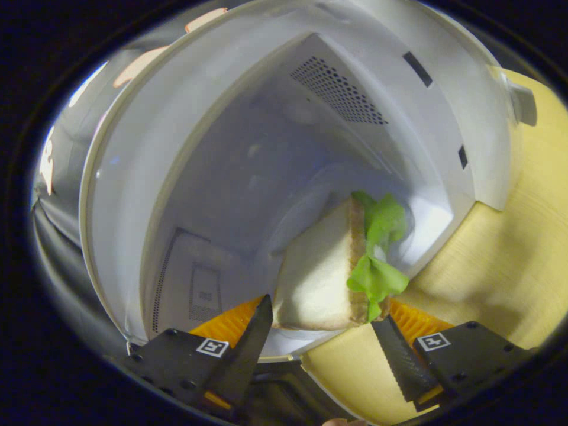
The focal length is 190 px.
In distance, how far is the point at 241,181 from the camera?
0.26m

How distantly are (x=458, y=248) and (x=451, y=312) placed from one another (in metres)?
0.08

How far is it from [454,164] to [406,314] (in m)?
0.12

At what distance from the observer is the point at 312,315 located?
103mm

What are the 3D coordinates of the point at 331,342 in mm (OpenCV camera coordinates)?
(53, 199, 189)

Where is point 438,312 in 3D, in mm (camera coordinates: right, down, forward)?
(147, 114, 112)

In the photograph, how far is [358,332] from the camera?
0.17 metres

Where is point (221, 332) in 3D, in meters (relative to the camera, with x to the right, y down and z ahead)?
(-0.039, 0.074, 0.081)

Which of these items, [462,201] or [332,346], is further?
[332,346]

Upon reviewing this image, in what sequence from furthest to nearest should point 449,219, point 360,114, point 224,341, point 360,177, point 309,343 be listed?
point 360,177, point 309,343, point 449,219, point 360,114, point 224,341

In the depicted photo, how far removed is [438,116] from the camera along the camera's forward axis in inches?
2.40

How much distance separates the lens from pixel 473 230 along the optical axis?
4.65 inches

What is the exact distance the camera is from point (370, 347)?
0.483ft

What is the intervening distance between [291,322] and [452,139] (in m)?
0.18

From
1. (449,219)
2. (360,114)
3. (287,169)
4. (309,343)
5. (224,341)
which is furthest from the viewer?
(287,169)

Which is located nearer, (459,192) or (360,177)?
(459,192)

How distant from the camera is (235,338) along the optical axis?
0.252 feet

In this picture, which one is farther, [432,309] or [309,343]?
[309,343]

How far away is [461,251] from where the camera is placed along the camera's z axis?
0.401 ft

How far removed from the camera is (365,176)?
0.21m

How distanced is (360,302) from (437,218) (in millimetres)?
115

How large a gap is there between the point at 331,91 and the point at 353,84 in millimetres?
24

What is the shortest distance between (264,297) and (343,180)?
0.19 meters
